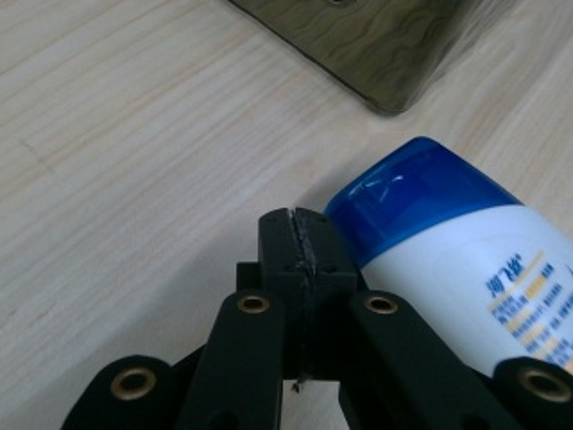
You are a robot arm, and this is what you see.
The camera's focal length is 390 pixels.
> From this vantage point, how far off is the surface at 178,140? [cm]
14.2cm
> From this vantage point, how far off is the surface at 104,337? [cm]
11.1cm
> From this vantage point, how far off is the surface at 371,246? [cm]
10.6cm
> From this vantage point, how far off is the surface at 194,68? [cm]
15.7cm
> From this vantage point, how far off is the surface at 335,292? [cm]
7.8cm
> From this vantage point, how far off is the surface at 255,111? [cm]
15.3cm
